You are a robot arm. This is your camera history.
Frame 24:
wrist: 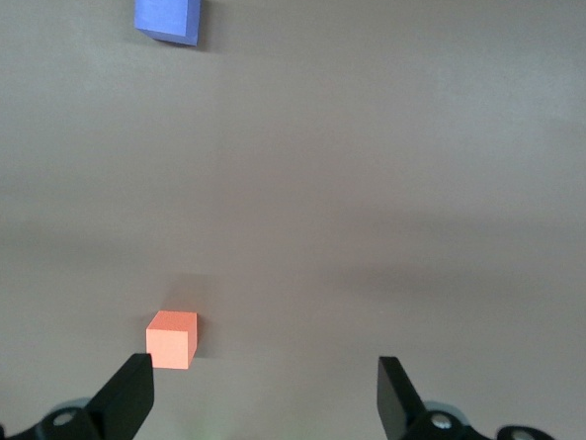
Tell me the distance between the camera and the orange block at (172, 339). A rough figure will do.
Approximately 0.55 m.
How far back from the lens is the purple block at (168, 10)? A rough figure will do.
Approximately 0.44 m.
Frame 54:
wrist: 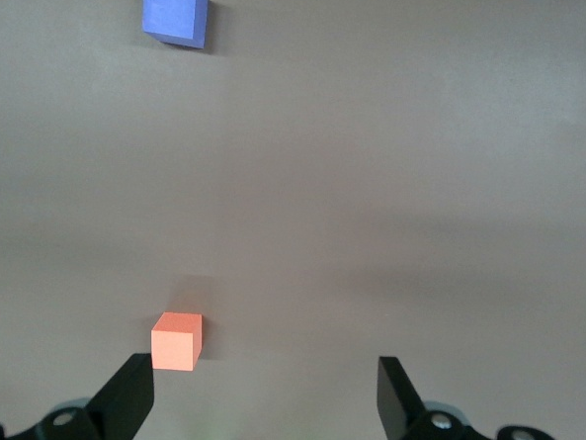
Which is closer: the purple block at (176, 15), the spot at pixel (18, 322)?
The purple block at (176, 15).
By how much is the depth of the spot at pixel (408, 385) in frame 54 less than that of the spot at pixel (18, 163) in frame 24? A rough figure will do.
0.41 m.
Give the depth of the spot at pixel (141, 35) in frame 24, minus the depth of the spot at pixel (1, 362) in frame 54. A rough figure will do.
-0.12 m.
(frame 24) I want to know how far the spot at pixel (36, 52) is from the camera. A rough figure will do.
Approximately 0.50 m.
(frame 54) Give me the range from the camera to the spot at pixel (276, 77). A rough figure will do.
Approximately 0.52 m.
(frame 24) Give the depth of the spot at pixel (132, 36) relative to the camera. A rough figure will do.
Approximately 0.50 m.
